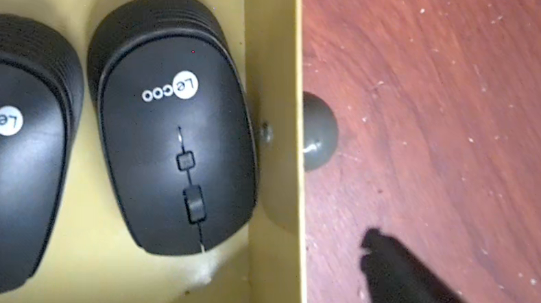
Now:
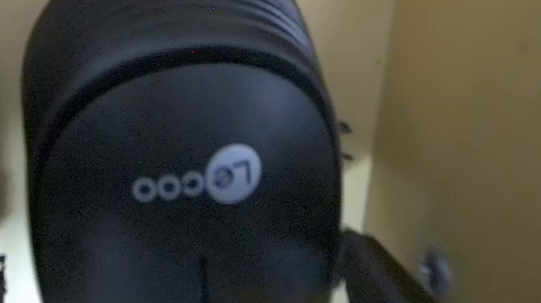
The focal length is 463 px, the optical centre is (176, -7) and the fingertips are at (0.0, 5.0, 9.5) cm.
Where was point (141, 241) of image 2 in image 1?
[143, 123]
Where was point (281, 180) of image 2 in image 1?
[207, 86]
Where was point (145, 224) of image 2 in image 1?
[150, 114]
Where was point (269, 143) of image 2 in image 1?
[199, 70]
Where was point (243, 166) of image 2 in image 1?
[188, 80]
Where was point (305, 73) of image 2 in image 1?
[210, 37]
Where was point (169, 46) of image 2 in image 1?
[149, 28]
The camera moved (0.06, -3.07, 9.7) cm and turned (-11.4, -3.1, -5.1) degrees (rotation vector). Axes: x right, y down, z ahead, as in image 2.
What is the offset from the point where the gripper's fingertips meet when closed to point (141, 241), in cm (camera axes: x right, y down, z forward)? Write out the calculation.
In image 1: (143, 123)
Lens distortion: small
Corrected for the turn = (143, 123) rotated by (11.4, 3.1, 5.1) degrees = (162, 25)
Disparity in y = 25 − 241 = -216 px
Pixels from centre = 25 − (-7) = 32 px
Depth = (focal length × move down − pixels from centre × move ahead) ÷ disparity = (463 × (-3.07) − 32 × 9.7) ÷ (-216) = (-1421.41 − 310.4) ÷ (-216) = -1731.81 ÷ (-216) = 8.0 cm
Right of the camera ≈ -0.6 cm
Down from the camera ≈ 4.0 cm
Offset = (right, down, depth) − fingertips = (-0.6, 4.0, 8.0) − (0.0, 5.0, 9.5) = (-0.6, -1.0, -1.5) cm
Is that point where the fingertips would close? maybe
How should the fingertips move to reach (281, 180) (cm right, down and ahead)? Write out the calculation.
In image 1: (207, 86)
Lens distortion: small
Corrected for the turn = (207, 86) rotated by (11.4, 3.1, 5.1) degrees = (227, -4)
Disparity in y = -4 − 180 = -184 px
Pixels from centre = -4 − (-7) = 3 px
Depth = (focal length × move down − pixels from centre × move ahead) ÷ disparity = (463 × (-3.07) − 3 × 9.7) ÷ (-184) = (-1421.41 − 29.1) ÷ (-184) = -1450.51 ÷ (-184) = 7.9 cm
Right of the camera ≈ 1.8 cm
Down from the camera ≈ 3.0 cm
Offset = (right, down, depth) − fingertips = (1.8, 3.0, 7.9) − (0.0, 5.0, 9.5) = (1.8, -2.0, -1.6) cm
Is that point where the fingertips would close? no
